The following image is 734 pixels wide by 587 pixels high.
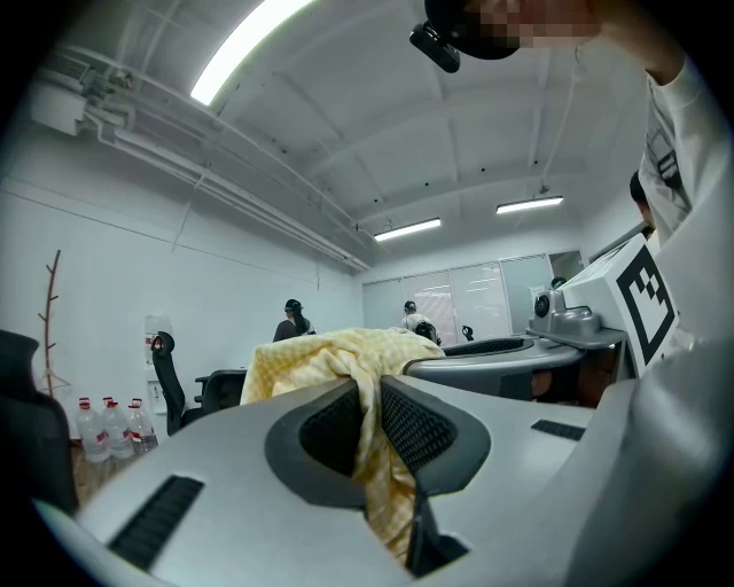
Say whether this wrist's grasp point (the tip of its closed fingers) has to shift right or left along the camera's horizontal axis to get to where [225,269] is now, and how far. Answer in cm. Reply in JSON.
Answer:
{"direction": "left", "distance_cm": 179.8}

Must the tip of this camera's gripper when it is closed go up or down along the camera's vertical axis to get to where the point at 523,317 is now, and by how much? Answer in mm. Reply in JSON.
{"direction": "down", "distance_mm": 399}

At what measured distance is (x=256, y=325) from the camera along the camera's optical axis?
2108 mm

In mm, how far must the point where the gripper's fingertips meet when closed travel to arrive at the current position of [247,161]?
2612

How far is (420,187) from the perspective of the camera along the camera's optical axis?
284.4cm

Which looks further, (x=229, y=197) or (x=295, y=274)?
(x=295, y=274)

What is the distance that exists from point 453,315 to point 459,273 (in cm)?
89.6

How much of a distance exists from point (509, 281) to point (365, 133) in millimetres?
3561

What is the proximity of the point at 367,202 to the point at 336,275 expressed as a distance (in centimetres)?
171.8

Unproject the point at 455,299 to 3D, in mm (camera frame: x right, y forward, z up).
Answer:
(1797, 3343, -130)

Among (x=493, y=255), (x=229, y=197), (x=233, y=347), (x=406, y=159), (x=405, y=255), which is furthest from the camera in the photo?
(x=405, y=255)

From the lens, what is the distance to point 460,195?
8.965 ft

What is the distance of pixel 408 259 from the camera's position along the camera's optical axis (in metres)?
3.894

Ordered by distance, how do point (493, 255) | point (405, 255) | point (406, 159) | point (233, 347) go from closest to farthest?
point (233, 347) < point (406, 159) < point (493, 255) < point (405, 255)

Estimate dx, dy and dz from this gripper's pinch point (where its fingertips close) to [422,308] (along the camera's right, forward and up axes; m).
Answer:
(1.157, 3.517, -0.281)

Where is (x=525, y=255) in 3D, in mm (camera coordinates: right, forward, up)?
(3176, 2746, 778)

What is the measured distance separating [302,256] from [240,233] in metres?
1.182

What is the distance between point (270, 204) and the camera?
1.850 meters

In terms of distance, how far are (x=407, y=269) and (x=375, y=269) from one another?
813 mm

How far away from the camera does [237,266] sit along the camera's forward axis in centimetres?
195.9

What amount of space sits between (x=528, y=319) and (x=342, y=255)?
388.9 cm

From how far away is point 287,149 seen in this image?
195.3 centimetres

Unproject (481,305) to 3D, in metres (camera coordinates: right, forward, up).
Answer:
(2.244, 3.099, -0.241)

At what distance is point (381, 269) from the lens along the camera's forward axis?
4.180 m

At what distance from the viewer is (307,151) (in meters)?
2.064

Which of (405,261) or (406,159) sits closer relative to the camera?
(406,159)

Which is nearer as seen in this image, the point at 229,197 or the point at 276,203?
the point at 229,197
